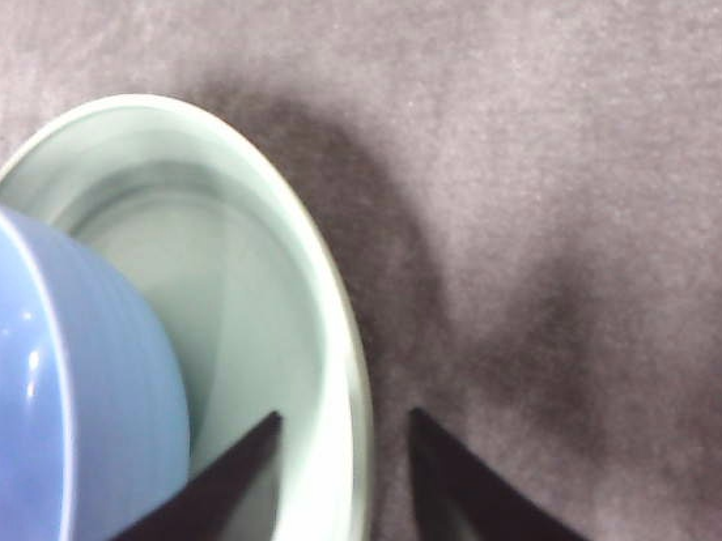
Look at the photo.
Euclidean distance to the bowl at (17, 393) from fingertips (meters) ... 0.127
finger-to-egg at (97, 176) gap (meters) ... Not in frame
